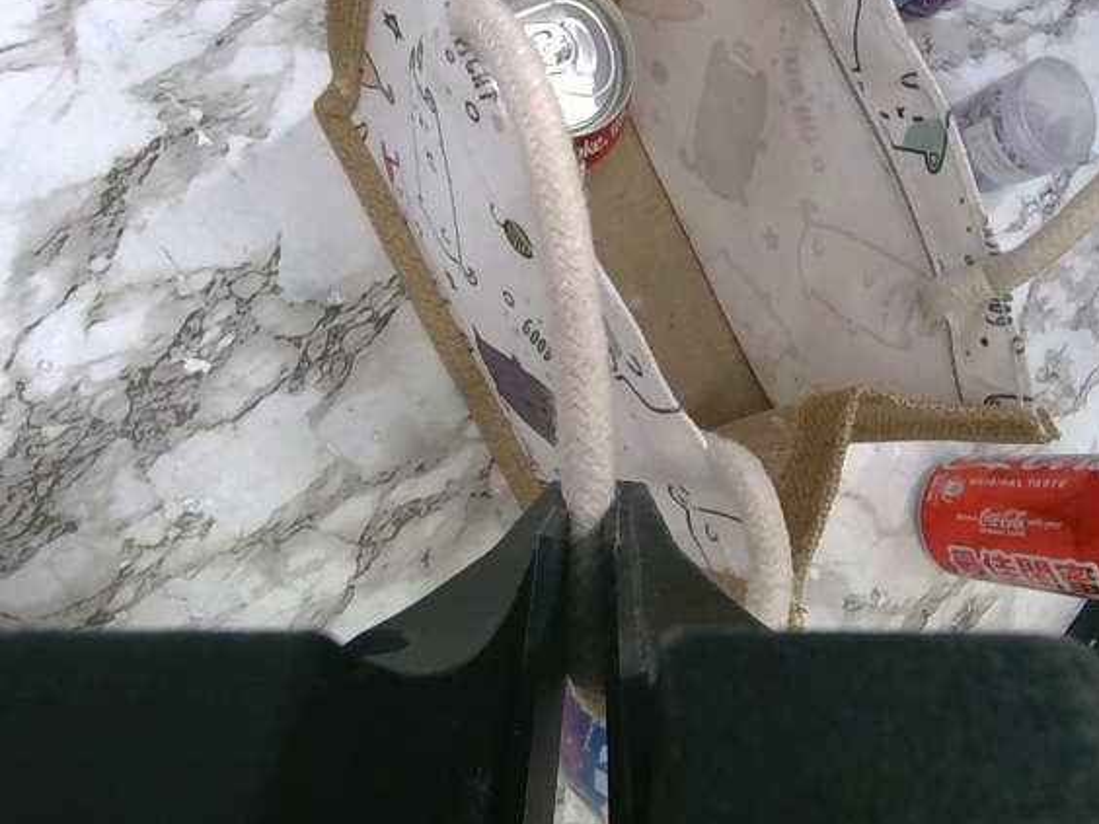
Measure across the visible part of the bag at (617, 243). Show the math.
Real size ≈ 19.9 cm
Edges: (433, 338), (931, 84)
Apparent size = √((931 - 433)² + (338 - 84)²) = 559 px
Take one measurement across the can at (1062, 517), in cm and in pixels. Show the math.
Real size ≈ 6.1 cm
Edges: (1062, 456), (1062, 593)
Apparent size = 593 - 456 = 137 px
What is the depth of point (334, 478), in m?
0.296
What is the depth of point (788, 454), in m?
0.224
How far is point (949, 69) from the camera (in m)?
0.446
